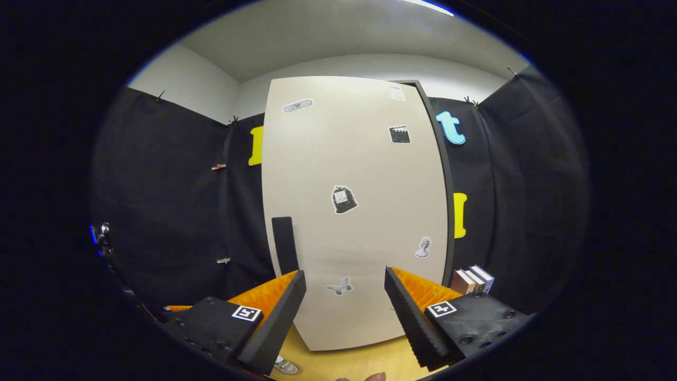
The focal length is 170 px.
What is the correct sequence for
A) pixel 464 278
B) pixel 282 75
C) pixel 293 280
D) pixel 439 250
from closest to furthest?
pixel 293 280, pixel 439 250, pixel 464 278, pixel 282 75

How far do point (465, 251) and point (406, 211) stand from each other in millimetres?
898

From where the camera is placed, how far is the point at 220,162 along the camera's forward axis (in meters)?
0.91

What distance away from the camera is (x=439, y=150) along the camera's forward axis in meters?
0.32

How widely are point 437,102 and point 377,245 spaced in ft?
3.91

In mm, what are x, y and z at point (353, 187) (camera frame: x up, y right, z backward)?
(15, 27, -323)

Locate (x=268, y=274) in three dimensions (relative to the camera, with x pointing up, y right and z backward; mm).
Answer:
(-534, -417, -842)

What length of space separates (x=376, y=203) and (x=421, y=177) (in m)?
0.12

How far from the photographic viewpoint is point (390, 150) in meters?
0.32

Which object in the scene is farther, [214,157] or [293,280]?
[214,157]

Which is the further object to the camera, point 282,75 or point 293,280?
point 282,75

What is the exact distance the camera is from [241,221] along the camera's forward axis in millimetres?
875

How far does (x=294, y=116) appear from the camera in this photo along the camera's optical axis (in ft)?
1.06

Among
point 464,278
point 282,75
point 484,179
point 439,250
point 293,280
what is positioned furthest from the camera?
point 282,75

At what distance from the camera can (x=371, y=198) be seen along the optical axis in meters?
0.32

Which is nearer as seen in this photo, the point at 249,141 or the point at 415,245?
the point at 415,245

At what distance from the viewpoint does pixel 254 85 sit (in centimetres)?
108.3

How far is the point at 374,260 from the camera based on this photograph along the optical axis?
0.32 metres

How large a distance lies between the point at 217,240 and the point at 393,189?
1.08 m

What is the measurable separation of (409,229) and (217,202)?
1.07 m

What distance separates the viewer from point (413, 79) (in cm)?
93.5

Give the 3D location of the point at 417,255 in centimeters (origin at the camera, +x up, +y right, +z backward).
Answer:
(-14.9, 16.8, -31.7)

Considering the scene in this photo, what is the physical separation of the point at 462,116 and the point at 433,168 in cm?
102.2
